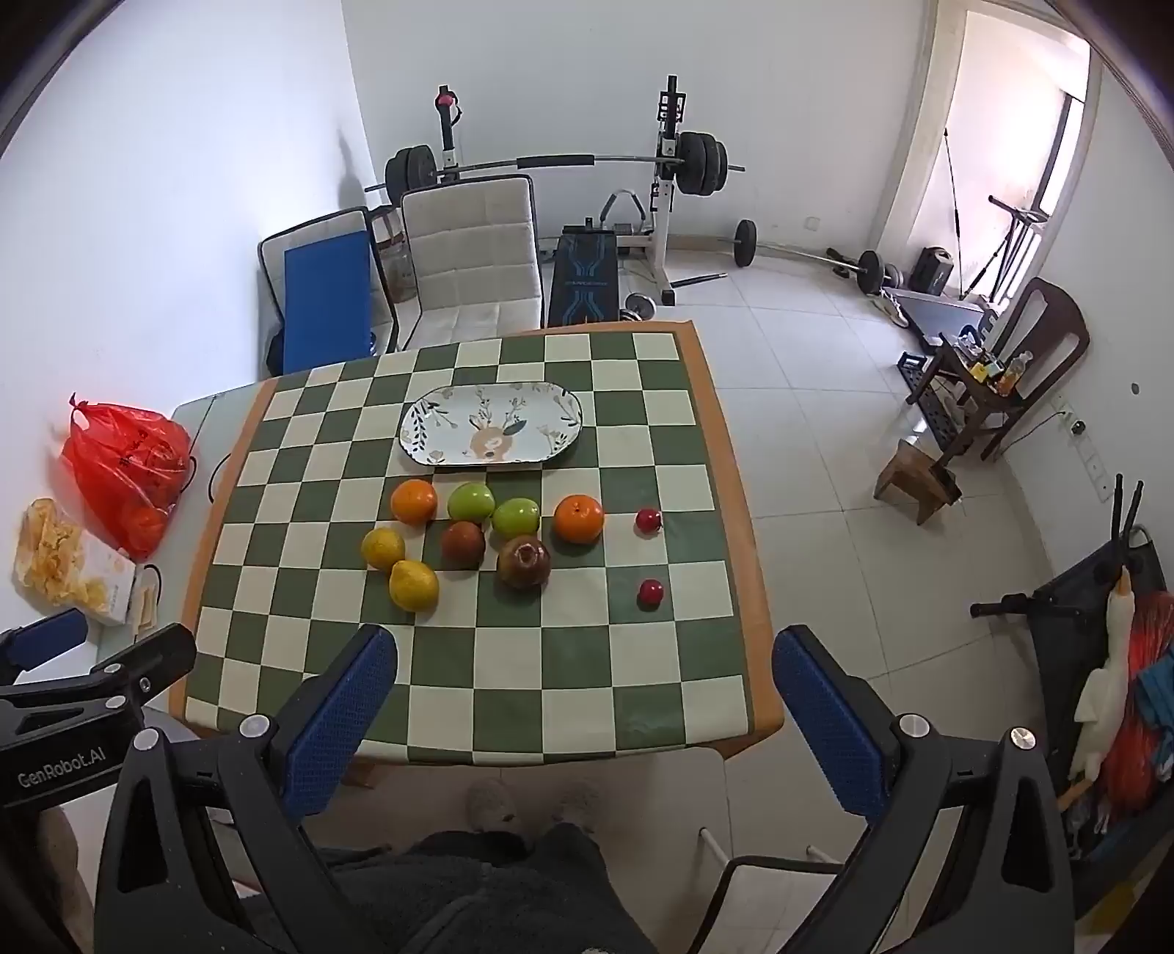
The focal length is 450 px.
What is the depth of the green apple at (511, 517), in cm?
55.3
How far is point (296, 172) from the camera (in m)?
1.089
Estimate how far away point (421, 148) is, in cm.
143.5
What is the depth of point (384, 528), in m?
0.590
